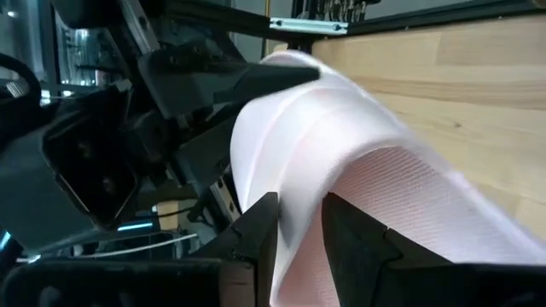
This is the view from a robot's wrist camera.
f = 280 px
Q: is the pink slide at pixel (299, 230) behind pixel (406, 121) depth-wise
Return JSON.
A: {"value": false}
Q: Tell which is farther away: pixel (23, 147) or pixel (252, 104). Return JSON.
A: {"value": "pixel (252, 104)"}
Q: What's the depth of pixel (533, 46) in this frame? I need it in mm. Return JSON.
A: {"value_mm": 289}
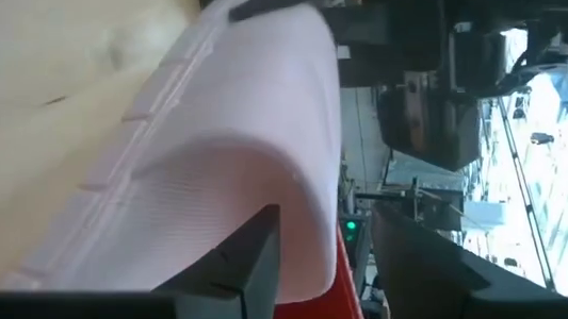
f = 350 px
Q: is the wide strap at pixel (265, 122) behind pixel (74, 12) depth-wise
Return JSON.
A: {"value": false}
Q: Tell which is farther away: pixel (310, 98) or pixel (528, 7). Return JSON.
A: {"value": "pixel (528, 7)"}
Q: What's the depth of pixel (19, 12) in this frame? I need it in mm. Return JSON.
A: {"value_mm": 298}
